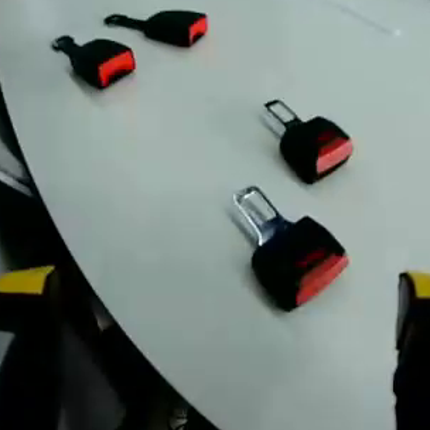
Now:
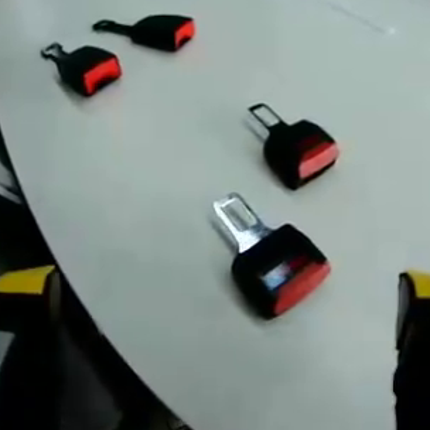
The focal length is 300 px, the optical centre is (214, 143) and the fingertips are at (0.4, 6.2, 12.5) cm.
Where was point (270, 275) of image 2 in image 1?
[292, 266]
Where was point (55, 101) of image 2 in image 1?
[68, 93]
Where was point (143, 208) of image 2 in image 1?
[161, 202]
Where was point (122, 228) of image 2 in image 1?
[139, 221]
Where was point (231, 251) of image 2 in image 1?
[250, 243]
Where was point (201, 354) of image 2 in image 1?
[222, 346]
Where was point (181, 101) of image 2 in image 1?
[196, 96]
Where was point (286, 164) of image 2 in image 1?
[303, 159]
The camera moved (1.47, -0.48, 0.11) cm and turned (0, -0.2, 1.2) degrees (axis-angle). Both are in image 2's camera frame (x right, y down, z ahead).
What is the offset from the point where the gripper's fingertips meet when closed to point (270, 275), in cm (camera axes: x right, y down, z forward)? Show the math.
Same point in image 1: (292, 266)
Lens distortion: large, but it mostly cancels out here
Corrected for the turn = (292, 266) rotated by (0, 0.2, -1.2) degrees = (296, 264)
Parallax in x = 296 − 270 = 26 px
Pixels from centre = 296 − 214 = 82 px
Depth = (focal length × move right − pixels from centre × move ahead) / parallax = (300 × 1.47 − 82 × 0.11) / 26 = (441 − 9.02) / 26 = 431.98 / 26 = 16.6 cm
Right of the camera ≈ 3.4 cm
Down from the camera ≈ 8.0 cm
From the fingertips = (right, down, depth) − fingertips = (3.4, 8.0, 16.6) − (0.4, 6.2, 12.5) = (3.0, 1.8, 4.1) cm
Between the fingers? no
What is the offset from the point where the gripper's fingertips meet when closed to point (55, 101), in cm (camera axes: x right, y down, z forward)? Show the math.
Same point in image 1: (68, 93)
Lens distortion: too large to triangulate
Estimated depth ≈ 29.3 cm
Right of the camera ≈ -17.4 cm
Down from the camera ≈ -4.6 cm
From the fingertips = (right, down, depth) − fingertips = (-17.4, -4.6, 29.3) − (0.4, 6.2, 12.5) = (-17.8, -10.8, 16.8) cm
Between the fingers? no
